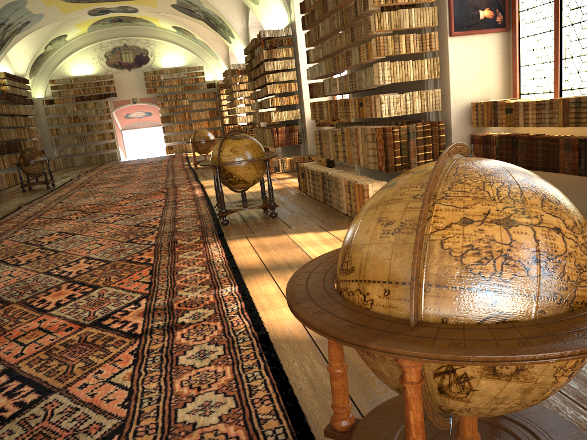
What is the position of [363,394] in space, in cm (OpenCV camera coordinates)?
(40, 94, 290)

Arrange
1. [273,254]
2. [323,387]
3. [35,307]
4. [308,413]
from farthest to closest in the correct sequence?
[273,254] > [35,307] > [323,387] > [308,413]

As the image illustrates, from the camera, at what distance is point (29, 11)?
21.0 m

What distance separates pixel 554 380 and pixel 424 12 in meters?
5.92

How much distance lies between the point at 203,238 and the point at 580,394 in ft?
17.4

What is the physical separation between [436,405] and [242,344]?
2.21 metres

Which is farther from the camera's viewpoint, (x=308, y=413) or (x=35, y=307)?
(x=35, y=307)

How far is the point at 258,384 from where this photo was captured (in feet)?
10.1

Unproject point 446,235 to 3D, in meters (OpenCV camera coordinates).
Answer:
(0.44, 0.02, 1.47)

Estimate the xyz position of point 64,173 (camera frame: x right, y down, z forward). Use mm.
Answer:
(-10825, -2662, 24024)

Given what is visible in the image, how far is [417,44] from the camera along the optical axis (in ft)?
21.3

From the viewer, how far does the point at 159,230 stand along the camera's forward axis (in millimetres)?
8067

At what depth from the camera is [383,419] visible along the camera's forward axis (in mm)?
2259

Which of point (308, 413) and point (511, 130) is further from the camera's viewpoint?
point (511, 130)

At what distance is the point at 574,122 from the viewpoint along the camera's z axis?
5.06m

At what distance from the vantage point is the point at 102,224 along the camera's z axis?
9.15 m

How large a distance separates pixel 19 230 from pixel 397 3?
25.4 feet

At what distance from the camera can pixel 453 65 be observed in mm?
6638

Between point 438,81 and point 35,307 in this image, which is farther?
point 438,81

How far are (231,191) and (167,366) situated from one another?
335 inches

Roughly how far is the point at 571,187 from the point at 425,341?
5.68 metres

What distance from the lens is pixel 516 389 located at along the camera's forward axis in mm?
1486

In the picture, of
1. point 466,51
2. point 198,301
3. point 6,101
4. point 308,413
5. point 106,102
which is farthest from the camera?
point 106,102
